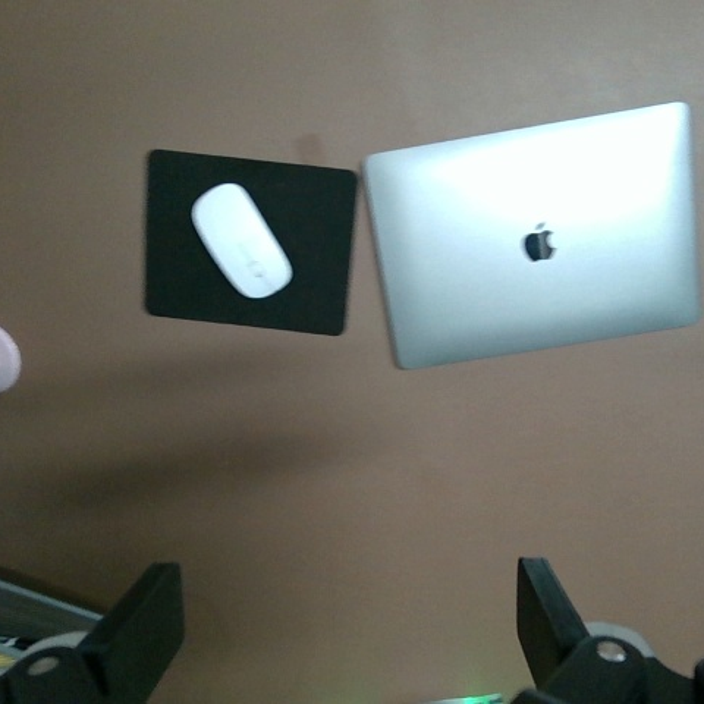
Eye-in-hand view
The laptop at [533, 238], left or right of the fingertips, and how much?
14.9 centimetres right
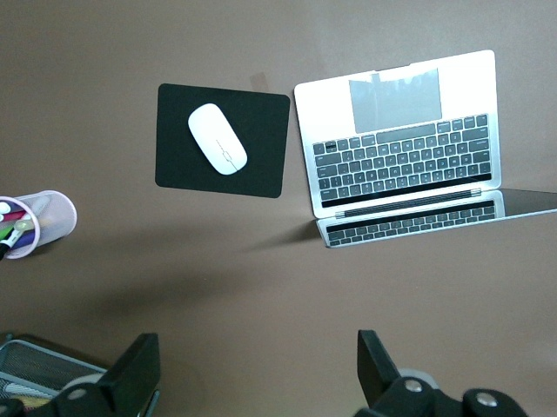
The laptop at [401, 141], left or right of the fingertips, and how much?
19.8 centimetres right
